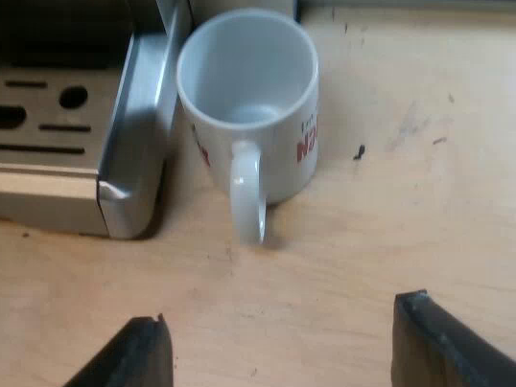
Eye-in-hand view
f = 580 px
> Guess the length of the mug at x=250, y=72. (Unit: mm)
138
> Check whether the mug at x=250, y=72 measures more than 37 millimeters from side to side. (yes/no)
Yes.
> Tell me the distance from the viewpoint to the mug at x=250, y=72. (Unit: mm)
379
